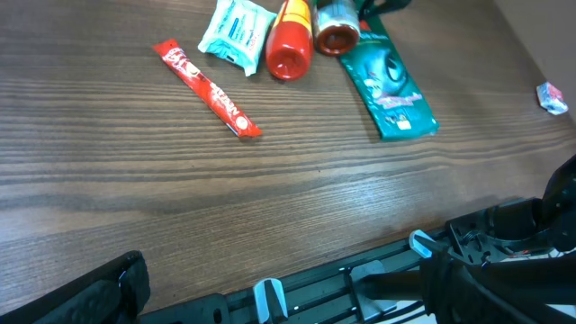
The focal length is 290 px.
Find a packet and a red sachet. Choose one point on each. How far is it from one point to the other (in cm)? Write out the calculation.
Packet: pixel (235, 35), depth ~ 35.4 cm
Red sachet: pixel (211, 94), depth ~ 33.0 cm
Offset across the image ~ 8.0 cm
Depth offset = 35.4 - 33.0 = 2.4 cm
Straight-line distance = sqrt(offset across the image**2 + depth offset**2) = sqrt(8.0**2 + 2.4**2) = 8.4 cm
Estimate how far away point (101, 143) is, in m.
0.278
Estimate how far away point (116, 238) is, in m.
0.254
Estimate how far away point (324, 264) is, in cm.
31.8
